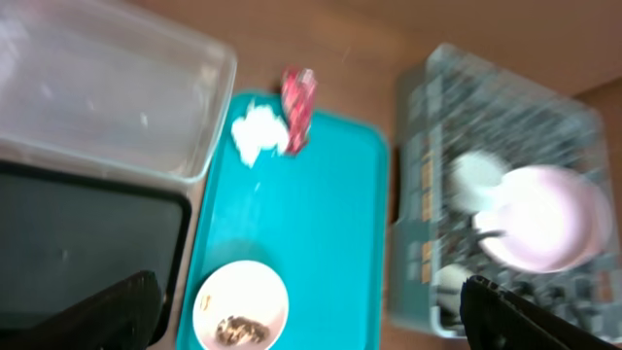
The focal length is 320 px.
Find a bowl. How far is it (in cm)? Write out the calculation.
Position in the image: (551, 218)
Edges: (512, 267), (580, 175)
Size in pixels = sqrt((580 - 512)**2 + (267 - 175)**2) = 114 px
Physical size ~ 18.9 cm
Depth = focal length * physical size / size in pixels = 320 * 18.9 / 114 = 53.1 cm
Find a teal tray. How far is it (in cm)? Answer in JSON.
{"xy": [294, 210], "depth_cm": 50.5}
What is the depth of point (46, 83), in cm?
40.4
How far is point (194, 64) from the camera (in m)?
0.436
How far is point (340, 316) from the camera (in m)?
0.499
